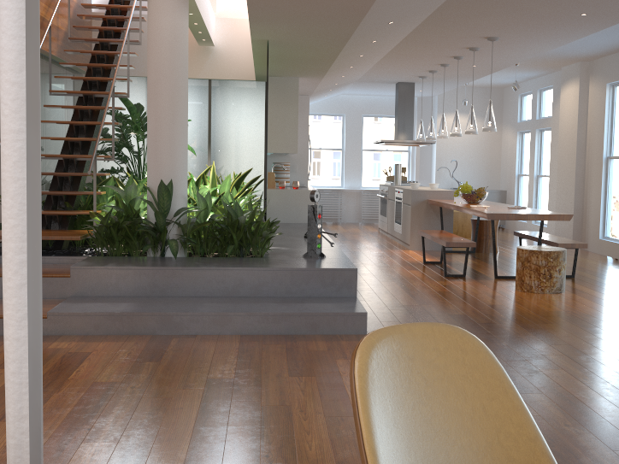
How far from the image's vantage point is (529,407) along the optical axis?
11.9 ft

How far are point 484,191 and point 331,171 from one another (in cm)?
611

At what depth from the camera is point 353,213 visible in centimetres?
1516

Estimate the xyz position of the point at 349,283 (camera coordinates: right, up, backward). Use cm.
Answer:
(30, -39, -571)

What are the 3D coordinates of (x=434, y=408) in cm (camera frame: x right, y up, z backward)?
(31, -44, -187)

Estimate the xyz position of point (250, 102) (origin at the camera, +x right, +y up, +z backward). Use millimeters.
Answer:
(-814, 1790, -10473)

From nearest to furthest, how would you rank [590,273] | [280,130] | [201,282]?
[201,282]
[590,273]
[280,130]

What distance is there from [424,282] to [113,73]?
4.19 metres

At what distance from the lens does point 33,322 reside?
2318 millimetres

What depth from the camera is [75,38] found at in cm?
866

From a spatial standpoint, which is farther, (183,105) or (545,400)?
(183,105)

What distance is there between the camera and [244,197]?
22.9ft

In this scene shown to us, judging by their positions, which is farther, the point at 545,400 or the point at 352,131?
the point at 352,131

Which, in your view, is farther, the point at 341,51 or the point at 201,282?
the point at 341,51

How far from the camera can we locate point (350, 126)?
15003 mm

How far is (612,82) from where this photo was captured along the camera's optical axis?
9.94 m

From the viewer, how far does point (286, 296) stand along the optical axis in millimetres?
5692

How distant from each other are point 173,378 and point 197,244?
2.24m

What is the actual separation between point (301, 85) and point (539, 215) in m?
4.63

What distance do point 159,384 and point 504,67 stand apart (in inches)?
303

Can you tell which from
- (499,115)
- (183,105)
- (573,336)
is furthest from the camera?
(499,115)

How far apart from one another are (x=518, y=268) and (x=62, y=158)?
4.41 meters

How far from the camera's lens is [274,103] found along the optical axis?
32.3 feet
